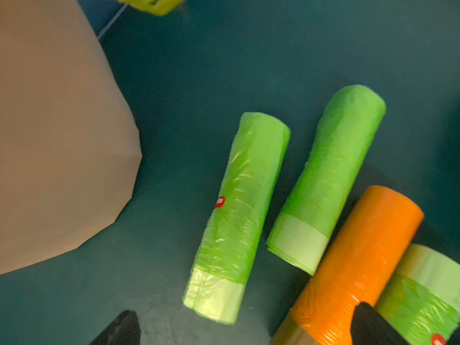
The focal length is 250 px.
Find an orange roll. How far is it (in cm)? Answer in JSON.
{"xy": [365, 253], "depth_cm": 18.3}
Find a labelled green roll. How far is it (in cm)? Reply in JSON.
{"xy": [431, 288], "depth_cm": 17.2}
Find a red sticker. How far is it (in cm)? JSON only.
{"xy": [438, 341], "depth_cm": 16.6}
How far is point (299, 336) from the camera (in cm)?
16.9
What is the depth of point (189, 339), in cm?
20.4
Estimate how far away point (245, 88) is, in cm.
25.3
